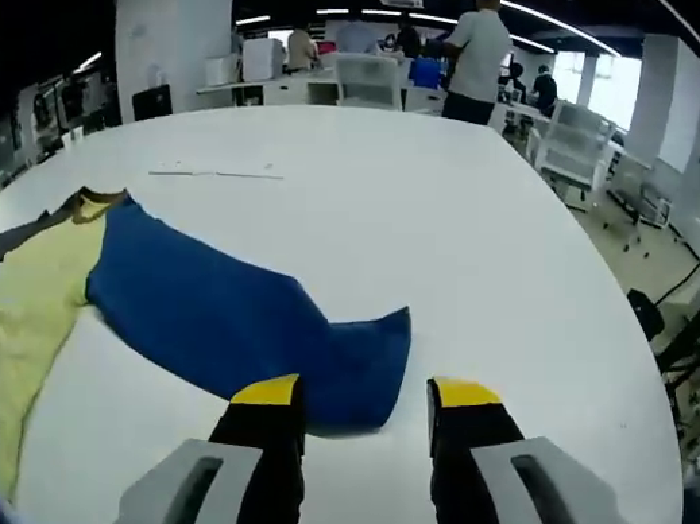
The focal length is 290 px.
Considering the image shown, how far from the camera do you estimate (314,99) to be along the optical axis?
6.711 feet

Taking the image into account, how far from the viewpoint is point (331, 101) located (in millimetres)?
2105

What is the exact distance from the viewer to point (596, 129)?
1205 millimetres

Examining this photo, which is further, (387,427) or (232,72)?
(232,72)

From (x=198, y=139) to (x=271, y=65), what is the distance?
1937 millimetres

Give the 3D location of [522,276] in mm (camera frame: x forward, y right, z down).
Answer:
(229, 159, 15)

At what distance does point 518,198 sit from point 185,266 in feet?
1.408

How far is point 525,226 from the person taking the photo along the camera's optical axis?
298mm

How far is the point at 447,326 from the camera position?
0.621ft

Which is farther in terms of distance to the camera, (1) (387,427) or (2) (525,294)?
(2) (525,294)

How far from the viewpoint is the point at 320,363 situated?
162 millimetres

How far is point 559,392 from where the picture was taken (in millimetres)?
138

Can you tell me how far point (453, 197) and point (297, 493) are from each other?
13.96 inches

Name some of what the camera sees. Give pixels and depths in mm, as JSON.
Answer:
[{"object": "blue sleeve", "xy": [229, 322], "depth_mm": 186}]

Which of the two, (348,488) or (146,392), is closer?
(348,488)

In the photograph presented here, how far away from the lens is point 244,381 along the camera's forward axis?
15.2cm

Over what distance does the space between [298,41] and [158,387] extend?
3669 millimetres

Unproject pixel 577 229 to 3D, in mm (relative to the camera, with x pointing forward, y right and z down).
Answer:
(306, 320, -44)
